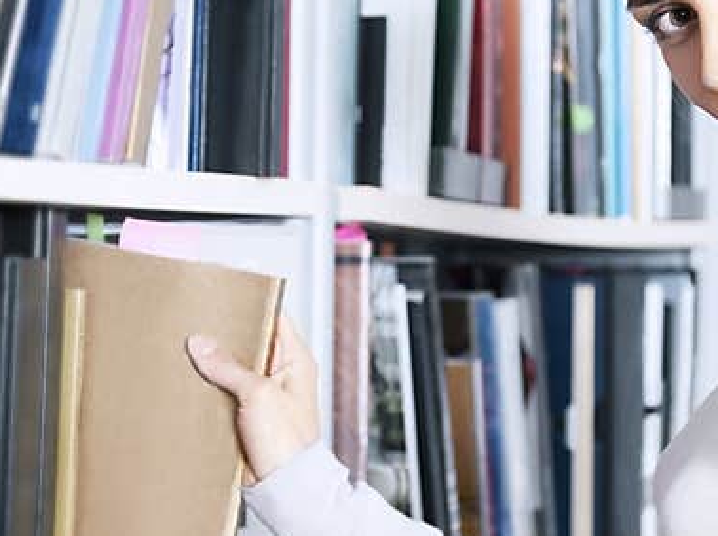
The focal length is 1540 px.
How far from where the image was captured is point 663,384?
1.90m

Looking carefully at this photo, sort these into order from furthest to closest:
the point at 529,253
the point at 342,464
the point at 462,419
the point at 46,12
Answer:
the point at 529,253
the point at 462,419
the point at 342,464
the point at 46,12

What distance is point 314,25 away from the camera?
1215mm

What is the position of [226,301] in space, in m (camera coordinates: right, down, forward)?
(-0.08, 0.02, 0.96)

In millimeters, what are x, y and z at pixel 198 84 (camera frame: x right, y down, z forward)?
(-115, -131, 1123)

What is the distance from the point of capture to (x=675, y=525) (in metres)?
0.99

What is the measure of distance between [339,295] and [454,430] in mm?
278

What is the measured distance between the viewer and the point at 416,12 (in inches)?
53.5

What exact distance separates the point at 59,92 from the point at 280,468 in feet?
1.01

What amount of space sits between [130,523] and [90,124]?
0.82ft

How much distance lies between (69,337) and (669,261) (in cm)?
122

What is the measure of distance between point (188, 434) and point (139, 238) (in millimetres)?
136

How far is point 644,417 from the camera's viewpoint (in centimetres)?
181

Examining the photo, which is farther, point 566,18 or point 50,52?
point 566,18

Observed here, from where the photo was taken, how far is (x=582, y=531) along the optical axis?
1669 mm

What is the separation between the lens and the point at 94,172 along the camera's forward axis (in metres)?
0.95

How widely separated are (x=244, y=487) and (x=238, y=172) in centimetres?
23

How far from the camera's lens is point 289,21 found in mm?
1188

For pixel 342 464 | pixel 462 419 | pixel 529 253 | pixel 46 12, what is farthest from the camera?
pixel 529 253

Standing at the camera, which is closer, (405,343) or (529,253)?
(405,343)

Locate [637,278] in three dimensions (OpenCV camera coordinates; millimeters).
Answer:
(327, 12, 1811)

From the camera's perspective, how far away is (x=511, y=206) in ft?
5.14

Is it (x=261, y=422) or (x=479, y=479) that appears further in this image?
(x=479, y=479)
